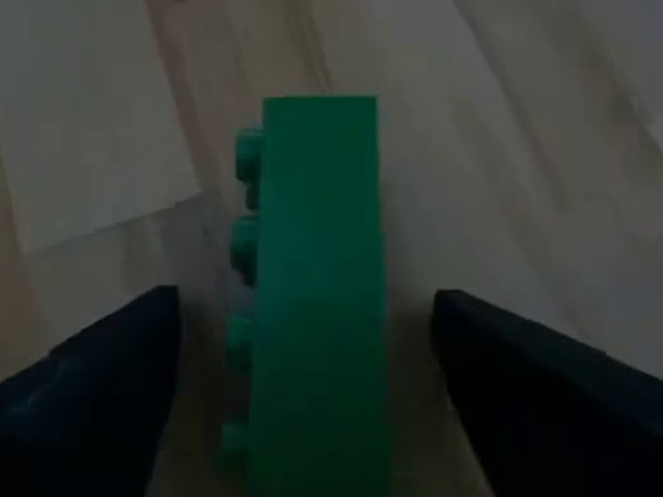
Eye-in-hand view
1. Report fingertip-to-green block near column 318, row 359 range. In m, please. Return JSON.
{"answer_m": 0.033}
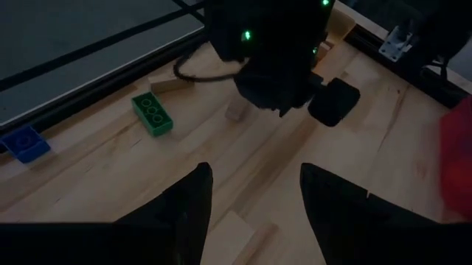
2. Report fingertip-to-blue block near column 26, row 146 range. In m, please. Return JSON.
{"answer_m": 0.307}
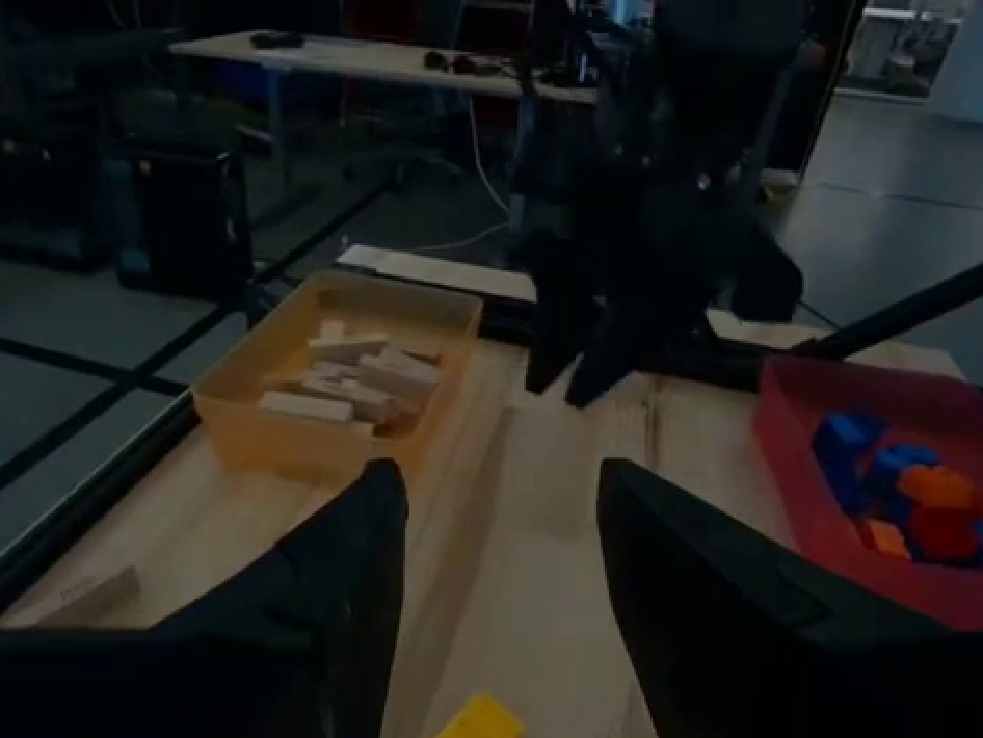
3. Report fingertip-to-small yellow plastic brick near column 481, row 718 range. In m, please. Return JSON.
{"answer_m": 0.303}
